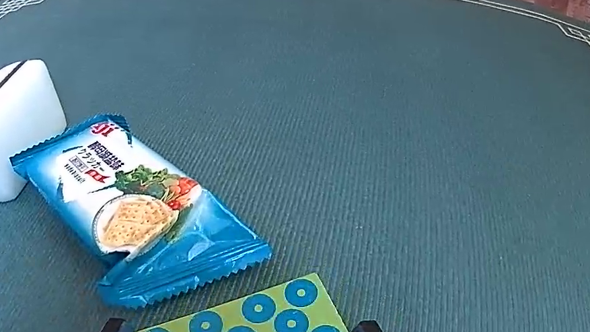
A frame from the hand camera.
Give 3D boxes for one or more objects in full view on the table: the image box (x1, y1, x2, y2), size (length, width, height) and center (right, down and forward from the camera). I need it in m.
- blue snack packet: [11, 114, 272, 308]; [0.106, 0.050, 0.023]; [-0.066, 0.016, 0.146] m

